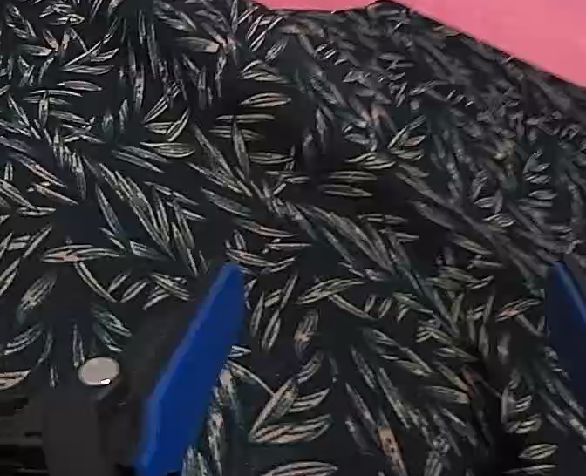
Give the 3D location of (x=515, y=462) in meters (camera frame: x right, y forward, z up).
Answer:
(0.049, 0.111, -0.055)

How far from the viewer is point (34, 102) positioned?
138mm

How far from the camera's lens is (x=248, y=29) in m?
0.184

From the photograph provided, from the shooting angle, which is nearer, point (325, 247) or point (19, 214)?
point (19, 214)

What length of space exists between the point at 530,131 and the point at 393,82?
68 millimetres

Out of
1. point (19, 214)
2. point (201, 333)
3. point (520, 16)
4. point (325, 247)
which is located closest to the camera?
point (201, 333)

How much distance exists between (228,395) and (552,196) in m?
0.153

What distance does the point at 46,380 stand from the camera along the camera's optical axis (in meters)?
0.093

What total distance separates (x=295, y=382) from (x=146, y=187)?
0.196ft

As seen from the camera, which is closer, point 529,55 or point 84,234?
point 84,234

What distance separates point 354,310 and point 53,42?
123 millimetres

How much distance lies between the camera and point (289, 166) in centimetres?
15.6

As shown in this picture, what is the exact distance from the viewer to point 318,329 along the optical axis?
0.124 m

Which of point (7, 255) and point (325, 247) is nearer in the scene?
point (7, 255)

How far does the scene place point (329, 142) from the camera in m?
0.165

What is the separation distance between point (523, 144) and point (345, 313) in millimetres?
129

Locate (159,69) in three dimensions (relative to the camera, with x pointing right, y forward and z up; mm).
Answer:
(-43, 161, 51)

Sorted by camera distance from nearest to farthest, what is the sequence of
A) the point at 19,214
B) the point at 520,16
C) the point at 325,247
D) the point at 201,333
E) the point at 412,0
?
the point at 201,333
the point at 19,214
the point at 325,247
the point at 412,0
the point at 520,16

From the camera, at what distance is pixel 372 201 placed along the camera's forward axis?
158 millimetres

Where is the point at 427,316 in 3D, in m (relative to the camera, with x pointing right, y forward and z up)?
(0.034, 0.135, -0.021)

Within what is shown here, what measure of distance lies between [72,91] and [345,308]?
0.322ft

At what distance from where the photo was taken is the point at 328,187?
0.156m

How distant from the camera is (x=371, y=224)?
0.500ft
